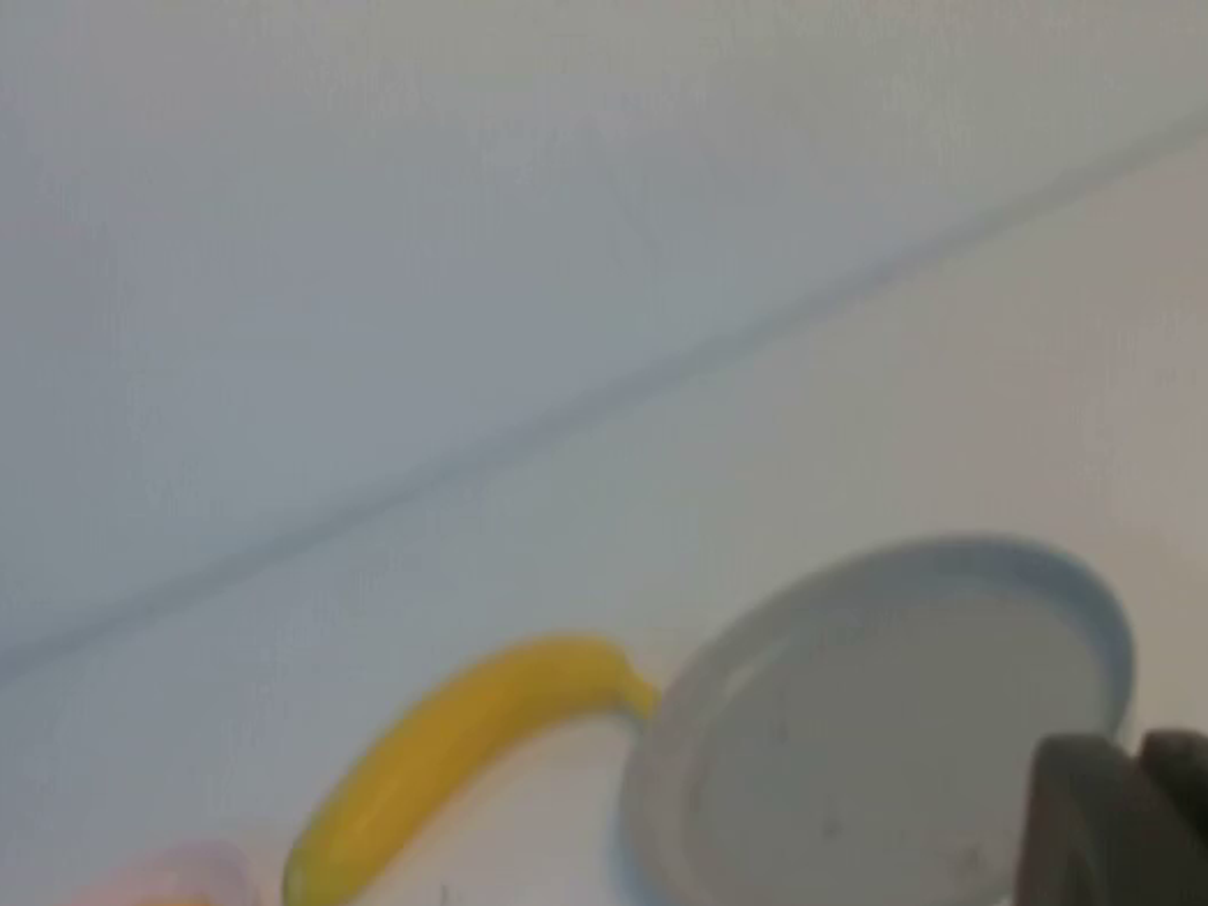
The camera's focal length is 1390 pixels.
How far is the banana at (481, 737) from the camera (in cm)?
58.5
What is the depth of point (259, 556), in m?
0.94
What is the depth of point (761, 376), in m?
0.80
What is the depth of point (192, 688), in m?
0.90
